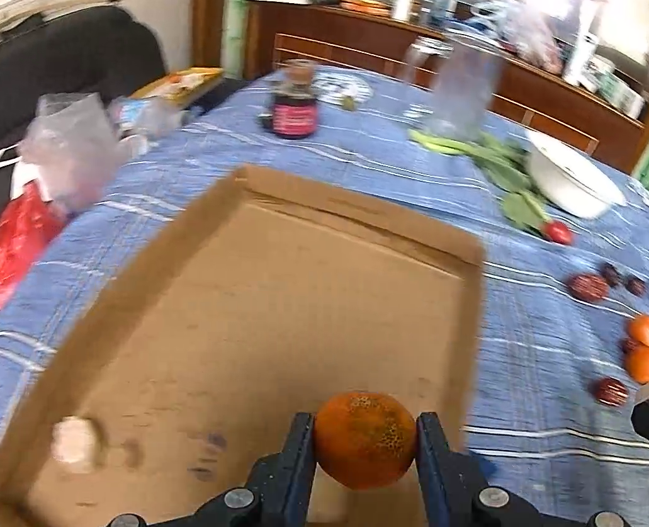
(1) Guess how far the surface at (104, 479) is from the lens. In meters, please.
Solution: about 0.15 meters
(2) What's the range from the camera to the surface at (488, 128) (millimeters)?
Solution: about 545 millimeters
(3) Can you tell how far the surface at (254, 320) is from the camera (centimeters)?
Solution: about 24 centimeters
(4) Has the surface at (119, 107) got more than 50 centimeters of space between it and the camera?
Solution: yes
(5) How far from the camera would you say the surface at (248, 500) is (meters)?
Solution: about 0.07 meters
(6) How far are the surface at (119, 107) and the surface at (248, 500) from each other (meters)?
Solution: about 1.05 meters
